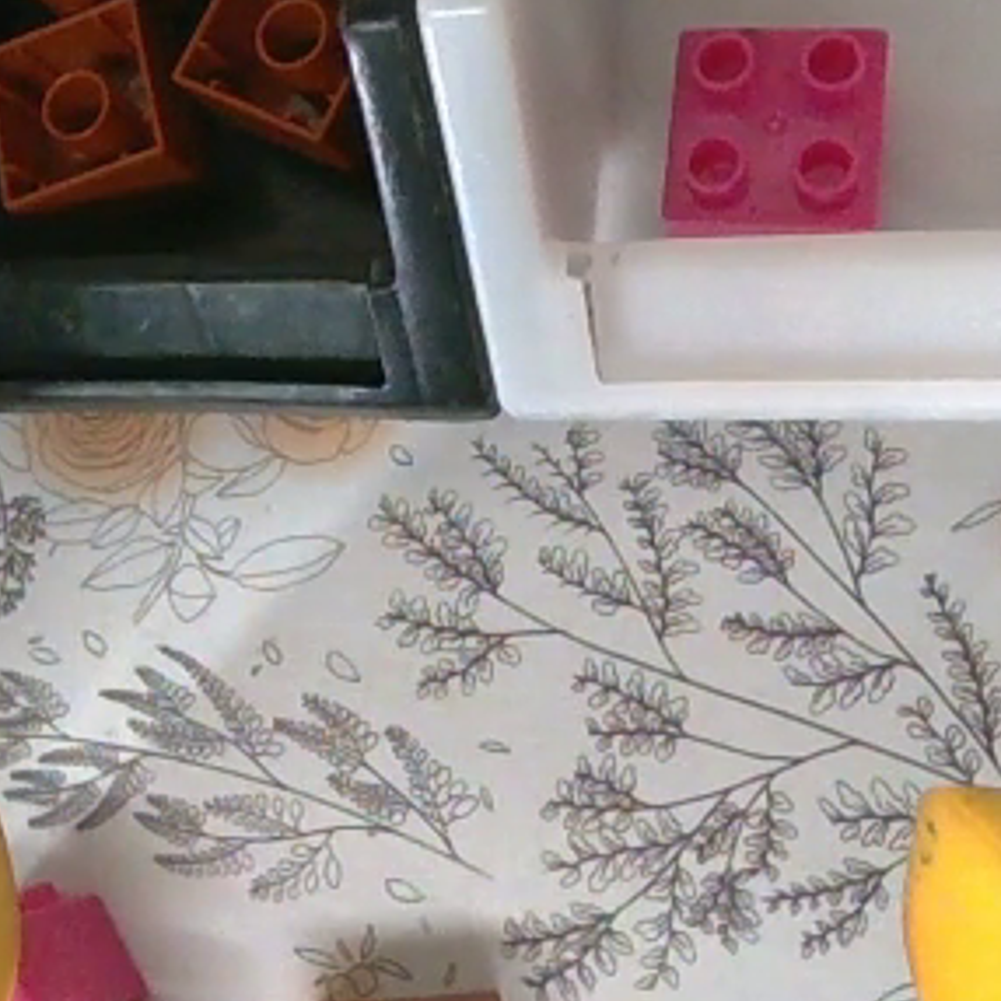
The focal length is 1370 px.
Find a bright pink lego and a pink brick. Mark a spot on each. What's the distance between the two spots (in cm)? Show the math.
Bright pink lego: pixel (778, 110), depth ≈ 20.5 cm
Pink brick: pixel (78, 978), depth ≈ 21.4 cm
Difference in the image plane ≈ 17.3 cm
Depth difference = 21.4 − 20.5 = 0.9 cm
Distance = √(difference in the image plane² + depth difference²) = √(17.3² + 0.9²) = 17.3 cm
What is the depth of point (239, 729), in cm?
23.4
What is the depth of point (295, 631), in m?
0.23
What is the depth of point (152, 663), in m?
0.24
